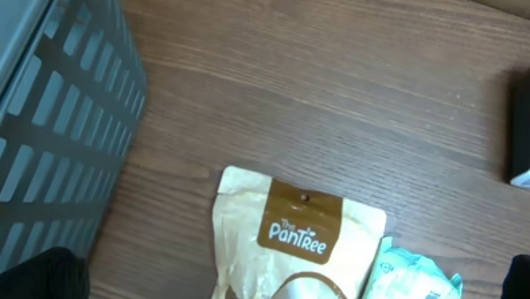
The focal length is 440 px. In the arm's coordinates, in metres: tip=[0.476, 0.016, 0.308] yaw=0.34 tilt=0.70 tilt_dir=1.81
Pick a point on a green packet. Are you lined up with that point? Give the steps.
Green packet: pixel (412, 298)
Going straight down, the gripper lands at: (261, 240)
Offset right in the picture: about 0.131 m
Offset up in the picture: about -0.047 m
Picture right, in the arm's axes = (cos(yaw), sin(yaw)) = (cos(0.34), sin(0.34)) = (0.943, 0.333)
Picture up, in the arm's axes = (-sin(yaw), cos(yaw)) = (-0.333, 0.943)
Move = offset right * picture right + offset up * picture up = 0.131 * (0.943, 0.333) + (-0.047) * (-0.333, 0.943) = (0.139, -0.001) m
Target = tip + move = (0.476, 0.016) + (0.139, -0.001) = (0.615, 0.015) m
Length of the move = sqrt(0.139^2 + (-0.001)^2) = 0.139 m
Lined up (within 0.02 m)? 0.139 >= 0.02, so no
